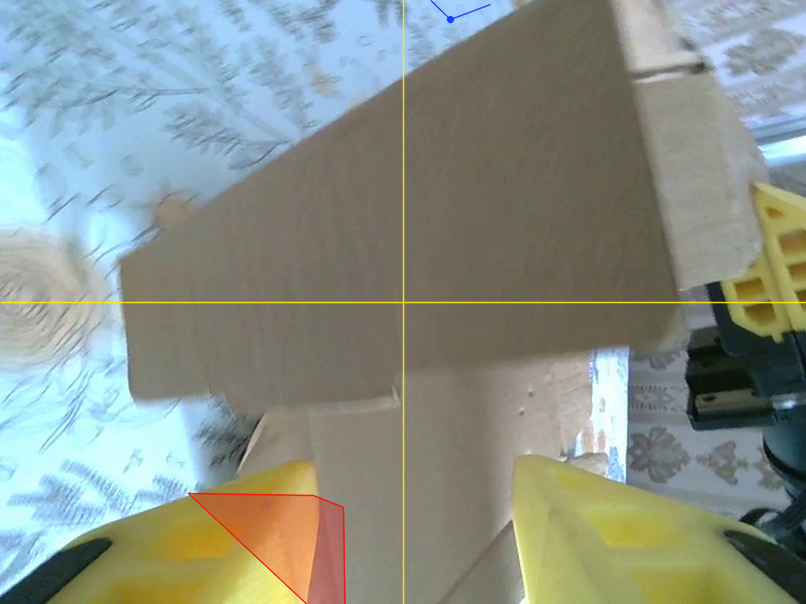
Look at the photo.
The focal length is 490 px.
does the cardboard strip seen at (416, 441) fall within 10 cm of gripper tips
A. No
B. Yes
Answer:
A
